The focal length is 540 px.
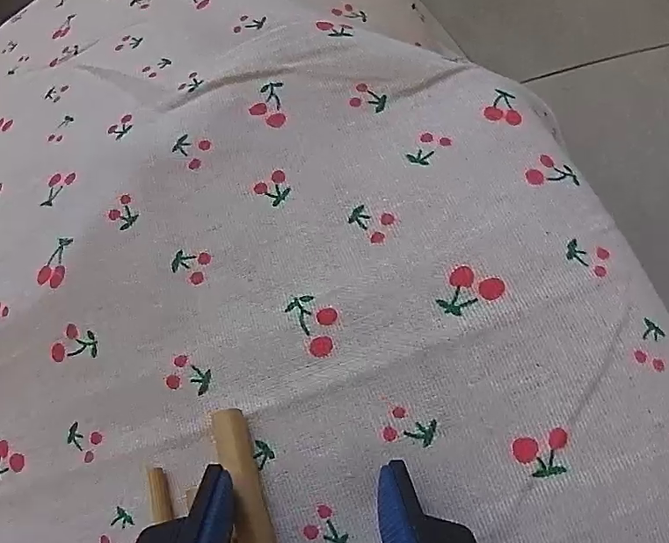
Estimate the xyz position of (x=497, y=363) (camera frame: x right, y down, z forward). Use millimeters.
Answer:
(40, 22, 128)

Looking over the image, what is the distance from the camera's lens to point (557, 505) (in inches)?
4.33

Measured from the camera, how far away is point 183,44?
0.198 m

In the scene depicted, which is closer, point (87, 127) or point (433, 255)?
point (433, 255)

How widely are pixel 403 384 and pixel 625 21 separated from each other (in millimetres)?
585

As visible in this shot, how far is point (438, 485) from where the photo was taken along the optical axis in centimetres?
11.9

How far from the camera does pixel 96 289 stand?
6.21 inches

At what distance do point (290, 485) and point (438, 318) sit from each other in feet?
0.184

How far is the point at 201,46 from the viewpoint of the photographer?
0.636 feet

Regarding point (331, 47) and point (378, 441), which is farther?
point (331, 47)

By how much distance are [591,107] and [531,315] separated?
0.424 meters

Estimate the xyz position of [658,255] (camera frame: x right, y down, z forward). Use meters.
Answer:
(0.267, -0.022, 0.392)

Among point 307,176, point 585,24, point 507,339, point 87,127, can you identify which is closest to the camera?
point 507,339

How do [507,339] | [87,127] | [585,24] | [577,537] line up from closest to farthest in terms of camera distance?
[577,537] → [507,339] → [87,127] → [585,24]

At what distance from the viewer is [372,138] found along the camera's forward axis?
0.546ft

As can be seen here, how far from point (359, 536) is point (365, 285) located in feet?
0.212

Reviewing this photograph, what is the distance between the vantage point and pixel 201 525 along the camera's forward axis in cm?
9.1

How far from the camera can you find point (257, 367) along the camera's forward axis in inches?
5.54

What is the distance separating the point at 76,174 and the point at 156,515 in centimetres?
12.3

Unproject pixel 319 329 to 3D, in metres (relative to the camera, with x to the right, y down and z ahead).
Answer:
(-0.004, 0.015, 0.142)

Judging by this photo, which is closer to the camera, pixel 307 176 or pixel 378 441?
pixel 378 441

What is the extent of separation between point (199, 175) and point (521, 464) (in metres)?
0.126

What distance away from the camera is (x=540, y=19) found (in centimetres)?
52.8
